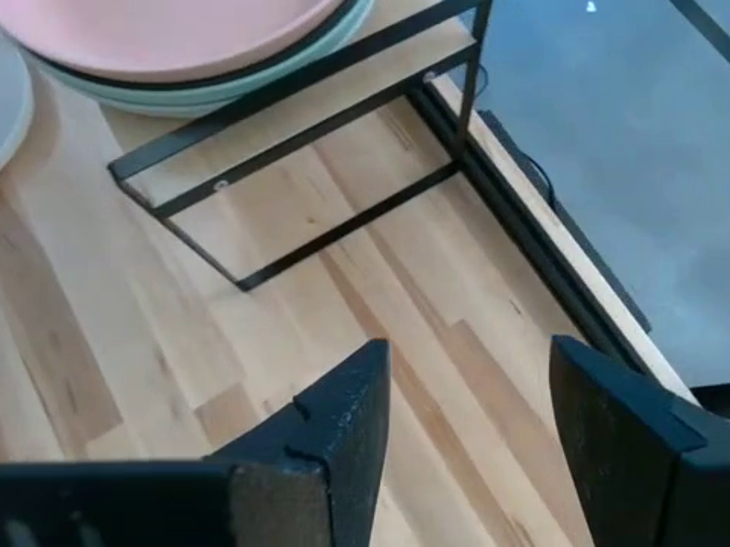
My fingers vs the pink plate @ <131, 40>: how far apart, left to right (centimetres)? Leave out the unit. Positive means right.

-14.4

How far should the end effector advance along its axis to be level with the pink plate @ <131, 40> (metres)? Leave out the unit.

0.148

